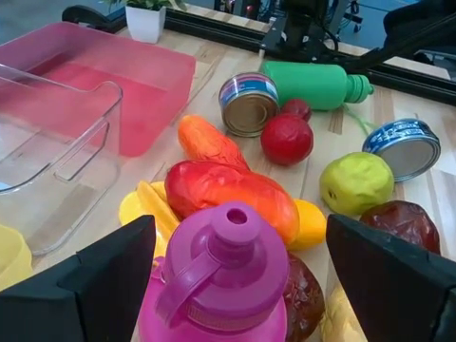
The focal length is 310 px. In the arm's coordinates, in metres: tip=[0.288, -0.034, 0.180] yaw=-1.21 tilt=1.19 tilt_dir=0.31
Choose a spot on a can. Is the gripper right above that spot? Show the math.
Can: at (404, 142)
Going straight down, the gripper lands at: (246, 227)
Error right in the image ≈ 0.227 m
Error up in the image ≈ 0.231 m
Image right, in the arm's axes = (cos(yaw), sin(yaw)) = (cos(-1.21), sin(-1.21)) = (0.353, -0.936)
Image up, in the arm's axes = (-sin(yaw), cos(yaw)) = (0.936, 0.353)
Move = error right × image right + error up × image up = 0.227 × (0.353, -0.936) + 0.231 × (0.936, 0.353) = (0.296, -0.131) m
Target = tip + move = (0.288, -0.034) + (0.296, -0.131) = (0.584, -0.165) m
Length of the move = √(0.296² + (-0.131)²) = 0.324 m
Lined up (within 0.02 m)? 0.324 ≥ 0.02, so no
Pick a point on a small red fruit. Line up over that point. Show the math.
Small red fruit: at (286, 139)
Going straight down, the gripper lands at: (246, 227)
Error right in the image ≈ 0.090 m
Error up in the image ≈ 0.245 m
Image right, in the arm's axes = (cos(yaw), sin(yaw)) = (cos(-1.21), sin(-1.21)) = (0.353, -0.936)
Image up, in the arm's axes = (-sin(yaw), cos(yaw)) = (0.936, 0.353)
Move = error right × image right + error up × image up = 0.090 × (0.353, -0.936) + 0.245 × (0.936, 0.353) = (0.261, 0.002) m
Target = tip + move = (0.288, -0.034) + (0.261, 0.002) = (0.549, -0.032) m
Length of the move = √(0.261² + 0.002²) = 0.261 m
Lined up already (within 0.02 m)? 0.261 ≥ 0.02, so no
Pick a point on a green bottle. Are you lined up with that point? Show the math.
Green bottle: at (317, 84)
Going straight down, the gripper lands at: (246, 227)
Error right in the image ≈ 0.157 m
Error up in the image ≈ 0.380 m
Image right, in the arm's axes = (cos(yaw), sin(yaw)) = (cos(-1.21), sin(-1.21)) = (0.353, -0.936)
Image up, in the arm's axes = (-sin(yaw), cos(yaw)) = (0.936, 0.353)
Move = error right × image right + error up × image up = 0.157 × (0.353, -0.936) + 0.380 × (0.936, 0.353) = (0.411, -0.013) m
Target = tip + move = (0.288, -0.034) + (0.411, -0.013) = (0.699, -0.047) m
Length of the move = √(0.411² + (-0.013)²) = 0.411 m
Lined up (within 0.02 m)? 0.411 ≥ 0.02, so no
